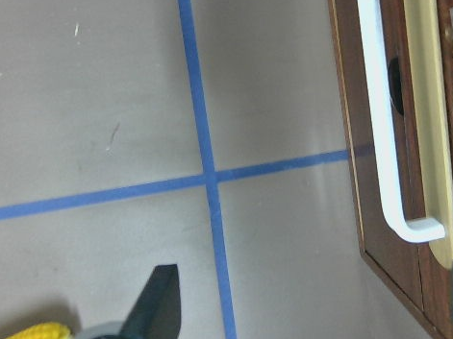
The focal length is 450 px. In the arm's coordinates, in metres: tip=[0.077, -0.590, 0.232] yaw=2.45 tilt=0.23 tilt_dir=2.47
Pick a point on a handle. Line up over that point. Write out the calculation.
Handle: pixel (423, 230)
Where the gripper would land: (234, 152)
Offset right in the picture: about 0.084 m
Offset up in the picture: about -0.019 m
Picture right, in the arm's axes = (cos(yaw), sin(yaw)) = (cos(2.45), sin(2.45)) = (-0.770, 0.638)
Picture up, in the arm's axes = (-sin(yaw), cos(yaw)) = (-0.638, -0.770)
Move = offset right * picture right + offset up * picture up = 0.084 * (-0.770, 0.638) + (-0.019) * (-0.638, -0.770) = (-0.053, 0.068) m
Target = tip + move = (0.077, -0.590) + (-0.053, 0.068) = (0.024, -0.522) m
Length of the move = sqrt((-0.053)^2 + 0.068^2) = 0.086 m
Lined up before the move (within 0.02 m)? 0.086 >= 0.02, so no
